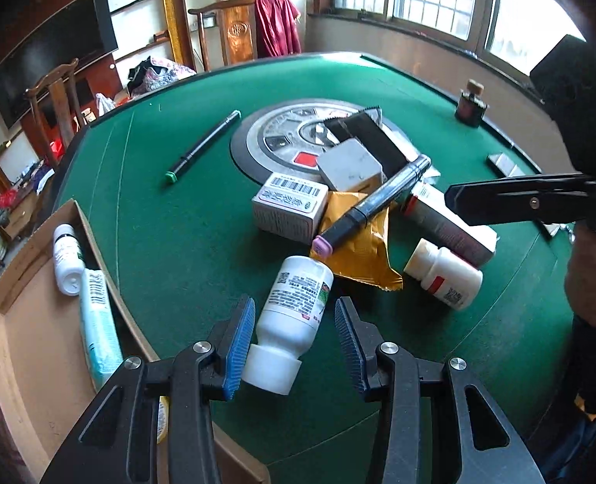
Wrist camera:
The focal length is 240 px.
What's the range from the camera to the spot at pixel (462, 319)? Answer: 15.0 centimeters
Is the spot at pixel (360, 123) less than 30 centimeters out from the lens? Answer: yes
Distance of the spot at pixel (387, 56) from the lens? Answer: 111.9 centimeters
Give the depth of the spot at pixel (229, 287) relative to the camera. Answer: 16.7 centimeters
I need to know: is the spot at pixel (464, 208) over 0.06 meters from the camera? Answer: yes
